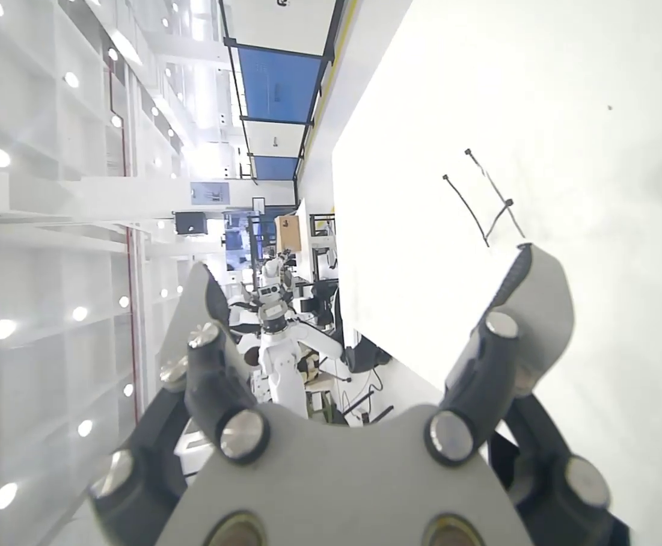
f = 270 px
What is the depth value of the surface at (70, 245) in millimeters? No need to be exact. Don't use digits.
Three thousand seven hundred fifty-six millimetres.
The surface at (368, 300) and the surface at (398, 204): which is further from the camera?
The surface at (368, 300).
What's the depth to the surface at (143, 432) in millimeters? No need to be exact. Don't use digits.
Eighty-five millimetres.
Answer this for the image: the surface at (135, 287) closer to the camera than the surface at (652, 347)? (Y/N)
N.
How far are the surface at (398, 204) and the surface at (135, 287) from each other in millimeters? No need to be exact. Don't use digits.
Five thousand one hundred seventy-one millimetres.
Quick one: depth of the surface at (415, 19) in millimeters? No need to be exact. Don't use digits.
Three hundred forty-five millimetres.
